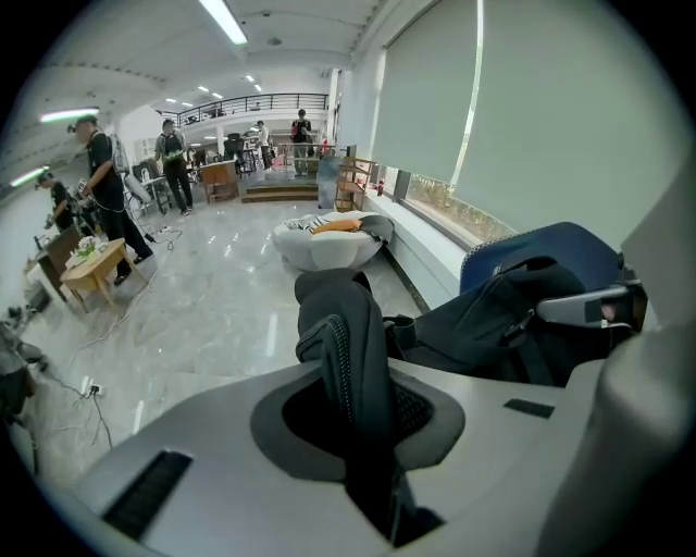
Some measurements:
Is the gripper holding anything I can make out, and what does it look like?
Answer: No clear held object is visible
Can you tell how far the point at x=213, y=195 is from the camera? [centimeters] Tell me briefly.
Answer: Its depth is about 254 cm.
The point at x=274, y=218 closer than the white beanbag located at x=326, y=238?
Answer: no
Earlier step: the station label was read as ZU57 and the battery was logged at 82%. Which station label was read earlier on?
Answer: The station label was read as ZU57.
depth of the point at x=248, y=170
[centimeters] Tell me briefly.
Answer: Looks like 398 cm.
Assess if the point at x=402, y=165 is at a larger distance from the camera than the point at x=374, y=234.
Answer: yes
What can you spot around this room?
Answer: I can see several people, wooden furniture, flowers, cables on a shiny floor, a rounded white seat, a black bag, window blinds and a railing.
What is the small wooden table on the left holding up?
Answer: A bunch of flowers
